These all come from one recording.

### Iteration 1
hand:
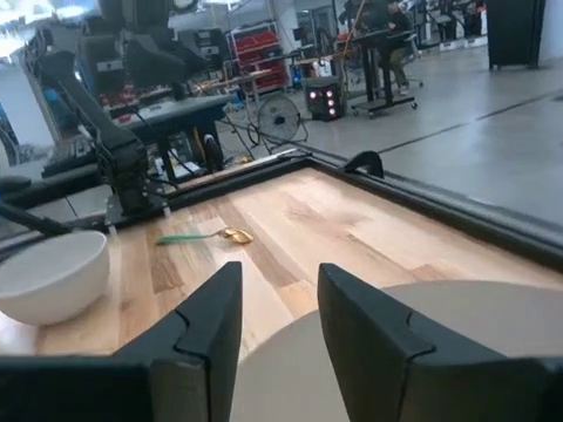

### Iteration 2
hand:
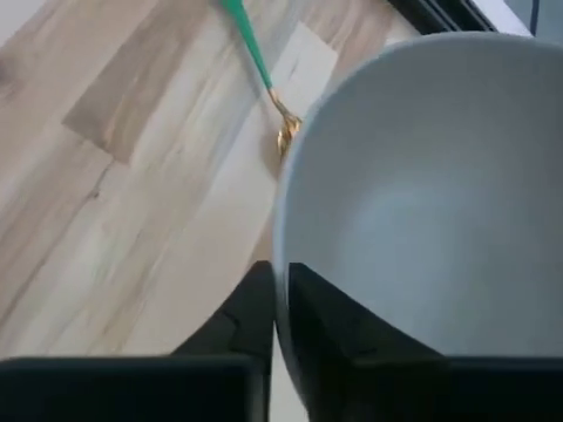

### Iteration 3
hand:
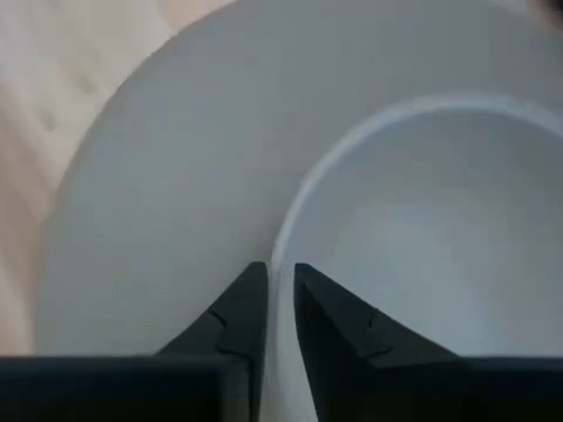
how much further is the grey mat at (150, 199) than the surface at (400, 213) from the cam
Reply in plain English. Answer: Seen from the camera, the grey mat at (150, 199) lies further off than the surface at (400, 213) by about 2.9 cm.
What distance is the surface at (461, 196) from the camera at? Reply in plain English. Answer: From the lens, the surface at (461, 196) is about 15.3 cm away.
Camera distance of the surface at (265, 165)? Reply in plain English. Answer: The depth at the surface at (265, 165) is 19.6 cm.
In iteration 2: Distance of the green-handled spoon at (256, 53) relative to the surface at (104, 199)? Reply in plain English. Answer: The straight-line distance between the surface at (104, 199) and the green-handled spoon at (256, 53) is 14.8 cm.
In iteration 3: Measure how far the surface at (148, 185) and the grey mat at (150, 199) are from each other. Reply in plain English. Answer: distance from the surface at (148, 185) to the grey mat at (150, 199) is roughly 0.7 cm
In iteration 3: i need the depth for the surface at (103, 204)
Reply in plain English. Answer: Measured from the camera, the surface at (103, 204) is 17.4 cm away.
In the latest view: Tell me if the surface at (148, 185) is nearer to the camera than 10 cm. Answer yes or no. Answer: no
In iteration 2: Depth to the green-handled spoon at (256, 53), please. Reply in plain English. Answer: The distance from the camera to the green-handled spoon at (256, 53) is 26.8 cm.
